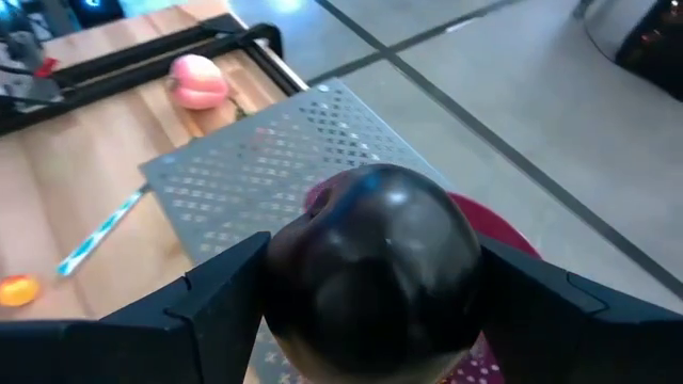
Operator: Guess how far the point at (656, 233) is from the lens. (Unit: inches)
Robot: It's 57.6 inches away.
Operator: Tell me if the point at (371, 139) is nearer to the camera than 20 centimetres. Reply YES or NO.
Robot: NO.
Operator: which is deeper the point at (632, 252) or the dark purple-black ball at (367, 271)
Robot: the point at (632, 252)
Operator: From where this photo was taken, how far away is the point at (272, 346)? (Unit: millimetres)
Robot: Maybe 233 millimetres.
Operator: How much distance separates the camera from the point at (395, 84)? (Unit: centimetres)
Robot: Roughly 185.3 centimetres from the viewpoint.
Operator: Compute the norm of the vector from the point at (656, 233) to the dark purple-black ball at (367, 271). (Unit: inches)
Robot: They're about 76.1 inches apart.
